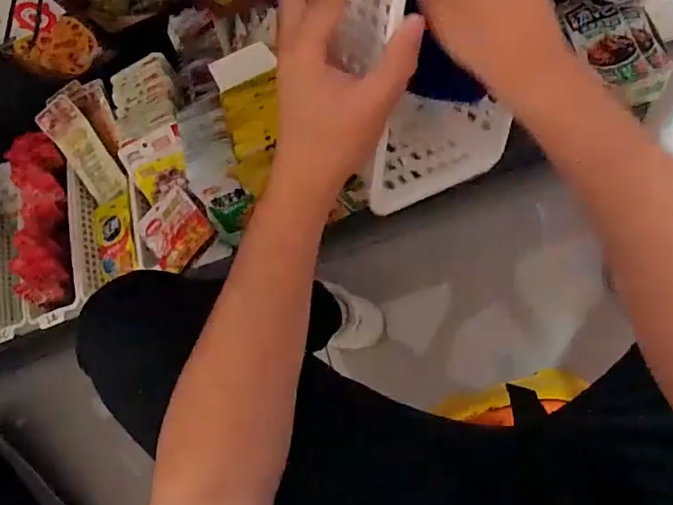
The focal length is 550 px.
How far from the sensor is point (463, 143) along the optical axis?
40.5cm

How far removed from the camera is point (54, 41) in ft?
2.173

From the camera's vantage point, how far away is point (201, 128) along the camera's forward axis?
2.201ft

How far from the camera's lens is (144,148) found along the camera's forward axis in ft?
2.364

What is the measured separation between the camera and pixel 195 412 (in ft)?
1.028

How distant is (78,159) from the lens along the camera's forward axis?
804 mm

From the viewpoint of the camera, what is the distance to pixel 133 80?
0.740 m

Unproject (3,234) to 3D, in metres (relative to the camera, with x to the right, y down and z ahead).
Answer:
(-0.633, -0.028, 0.911)

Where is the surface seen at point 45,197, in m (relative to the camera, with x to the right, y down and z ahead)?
(-0.463, -0.083, 0.786)

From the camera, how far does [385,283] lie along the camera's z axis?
1.039 metres

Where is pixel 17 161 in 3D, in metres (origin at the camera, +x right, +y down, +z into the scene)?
(-0.544, -0.147, 0.817)

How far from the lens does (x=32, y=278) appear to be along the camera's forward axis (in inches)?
30.26
